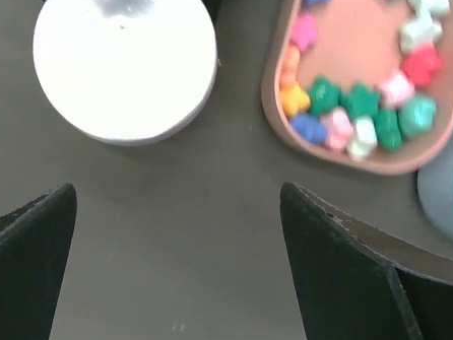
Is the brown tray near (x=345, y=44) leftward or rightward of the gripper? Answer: To center on the brown tray near (x=345, y=44), the arm must translate right.
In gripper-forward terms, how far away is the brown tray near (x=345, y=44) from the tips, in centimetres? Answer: Along where the gripper points, the separation between its tips and the brown tray near (x=345, y=44) is 12 centimetres.
